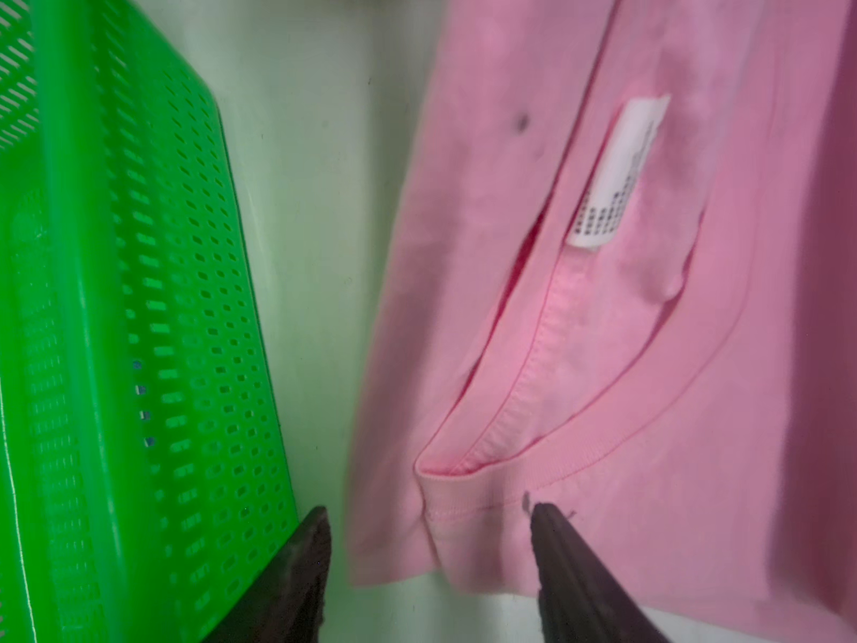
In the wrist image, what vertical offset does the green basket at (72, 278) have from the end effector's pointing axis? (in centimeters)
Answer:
6 up
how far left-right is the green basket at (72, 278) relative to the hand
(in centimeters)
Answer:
9 to the left
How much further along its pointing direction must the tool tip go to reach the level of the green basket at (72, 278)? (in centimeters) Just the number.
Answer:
2
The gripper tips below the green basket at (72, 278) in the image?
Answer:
yes
